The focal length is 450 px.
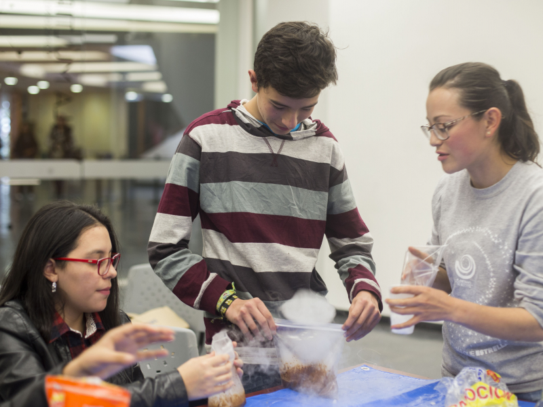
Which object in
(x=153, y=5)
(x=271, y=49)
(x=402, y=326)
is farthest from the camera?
(x=153, y=5)

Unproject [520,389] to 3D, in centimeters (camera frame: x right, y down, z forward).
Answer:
(63, 48, 116)

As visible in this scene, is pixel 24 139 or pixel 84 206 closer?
pixel 84 206

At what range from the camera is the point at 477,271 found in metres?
1.18

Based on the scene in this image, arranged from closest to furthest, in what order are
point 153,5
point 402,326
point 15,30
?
point 402,326
point 15,30
point 153,5

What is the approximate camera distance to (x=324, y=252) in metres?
3.89

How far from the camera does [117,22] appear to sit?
4.03 meters

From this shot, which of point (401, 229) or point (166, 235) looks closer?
point (166, 235)

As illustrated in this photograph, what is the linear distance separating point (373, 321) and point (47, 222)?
0.95 meters

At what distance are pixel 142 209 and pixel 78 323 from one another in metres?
3.12

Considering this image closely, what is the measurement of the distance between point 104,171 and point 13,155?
2.28 ft

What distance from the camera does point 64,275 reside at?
126 centimetres

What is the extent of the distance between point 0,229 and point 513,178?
3.73 meters

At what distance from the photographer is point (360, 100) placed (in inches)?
152

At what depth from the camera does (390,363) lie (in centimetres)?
308

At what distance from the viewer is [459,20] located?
11.3 ft

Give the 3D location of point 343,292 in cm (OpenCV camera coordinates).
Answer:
(61, 75, 387)

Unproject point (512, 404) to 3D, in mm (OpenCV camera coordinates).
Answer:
(560, 468, 1059)

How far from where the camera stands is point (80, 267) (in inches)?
49.6

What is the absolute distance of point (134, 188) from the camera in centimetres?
414

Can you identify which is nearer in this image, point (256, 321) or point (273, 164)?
point (256, 321)

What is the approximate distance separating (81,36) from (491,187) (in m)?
3.58

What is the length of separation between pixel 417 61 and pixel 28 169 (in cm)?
317
